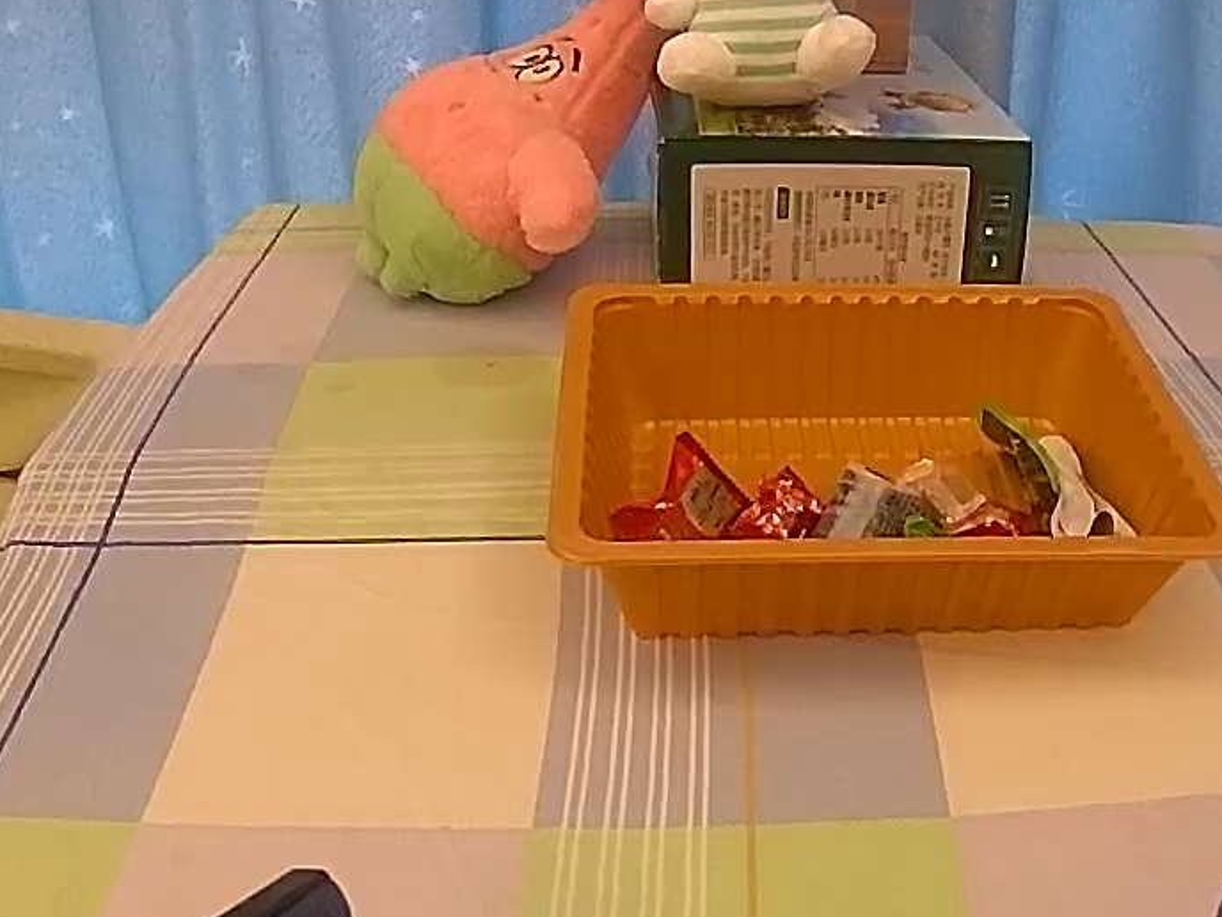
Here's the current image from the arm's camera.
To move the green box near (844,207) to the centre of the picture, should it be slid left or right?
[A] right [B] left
[B] left
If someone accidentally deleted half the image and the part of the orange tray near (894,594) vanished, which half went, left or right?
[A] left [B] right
[B] right
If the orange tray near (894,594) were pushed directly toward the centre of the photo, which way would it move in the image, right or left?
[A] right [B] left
[B] left
